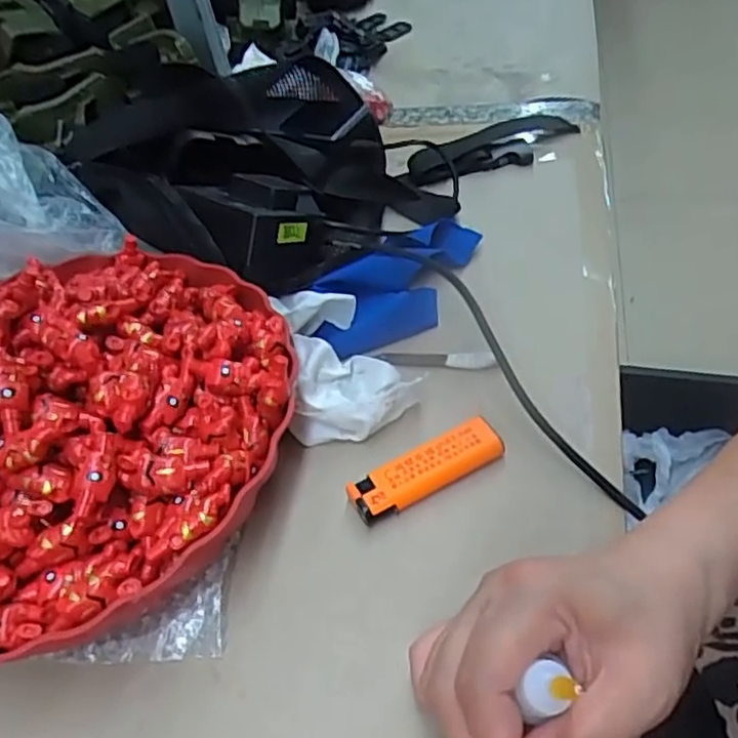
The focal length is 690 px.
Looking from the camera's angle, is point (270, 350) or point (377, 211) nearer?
point (270, 350)

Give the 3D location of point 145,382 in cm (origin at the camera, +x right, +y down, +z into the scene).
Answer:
(-10.3, 0.6, 32.0)

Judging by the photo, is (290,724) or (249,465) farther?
(249,465)

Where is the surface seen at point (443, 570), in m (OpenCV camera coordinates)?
(0.034, 0.092, 0.319)

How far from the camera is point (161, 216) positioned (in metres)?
0.441

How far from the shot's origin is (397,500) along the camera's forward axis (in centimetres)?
33.8

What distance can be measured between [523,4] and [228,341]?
0.847 m

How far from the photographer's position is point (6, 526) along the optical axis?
286 millimetres

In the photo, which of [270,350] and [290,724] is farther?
[270,350]

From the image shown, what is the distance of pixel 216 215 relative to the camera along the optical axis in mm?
429

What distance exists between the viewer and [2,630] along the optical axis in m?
0.275

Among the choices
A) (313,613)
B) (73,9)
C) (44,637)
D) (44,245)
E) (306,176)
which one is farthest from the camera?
(73,9)

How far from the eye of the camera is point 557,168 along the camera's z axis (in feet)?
1.768

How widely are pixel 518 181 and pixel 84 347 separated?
34.8 cm

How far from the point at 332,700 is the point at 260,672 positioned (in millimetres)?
34

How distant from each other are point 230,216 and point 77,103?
26.2cm

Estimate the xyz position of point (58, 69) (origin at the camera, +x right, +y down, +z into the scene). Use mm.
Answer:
(-284, -274, 635)

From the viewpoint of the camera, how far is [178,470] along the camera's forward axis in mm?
307

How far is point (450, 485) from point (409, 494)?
0.023 metres

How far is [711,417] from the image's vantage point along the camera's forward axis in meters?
1.115

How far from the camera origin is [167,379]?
33.6 centimetres

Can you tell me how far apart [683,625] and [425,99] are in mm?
559

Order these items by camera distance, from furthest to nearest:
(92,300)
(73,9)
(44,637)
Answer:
(73,9)
(92,300)
(44,637)
